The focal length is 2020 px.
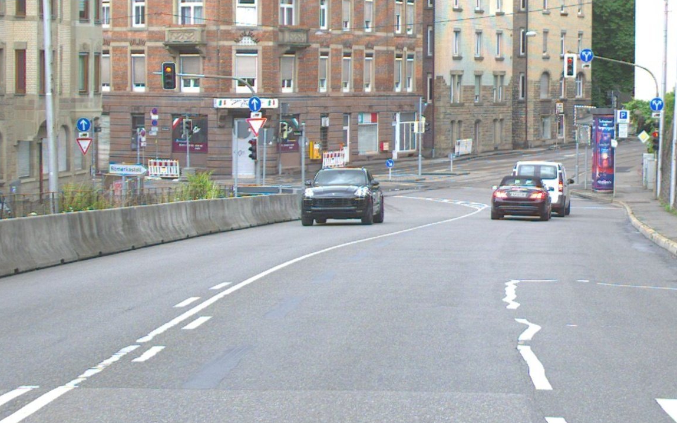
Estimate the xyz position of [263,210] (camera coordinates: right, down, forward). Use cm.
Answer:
(-202, -3, 5439)

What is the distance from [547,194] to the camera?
2440 inches

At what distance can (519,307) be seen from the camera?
2143 centimetres

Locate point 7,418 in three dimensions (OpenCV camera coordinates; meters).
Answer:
(-1.97, 1.22, 12.13)

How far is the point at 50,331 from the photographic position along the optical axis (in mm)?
18549

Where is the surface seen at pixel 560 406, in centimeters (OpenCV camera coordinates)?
(139, 121, 1260)

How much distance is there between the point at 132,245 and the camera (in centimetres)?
3774

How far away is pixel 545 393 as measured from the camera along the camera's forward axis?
13.2 m

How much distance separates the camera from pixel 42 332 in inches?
723

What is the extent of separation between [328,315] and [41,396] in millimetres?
6997

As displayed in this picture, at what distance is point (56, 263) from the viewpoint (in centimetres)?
3152

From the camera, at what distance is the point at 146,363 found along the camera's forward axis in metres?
15.3

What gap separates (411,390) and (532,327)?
5.44 m

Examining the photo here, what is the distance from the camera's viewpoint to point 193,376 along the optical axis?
14.3 metres
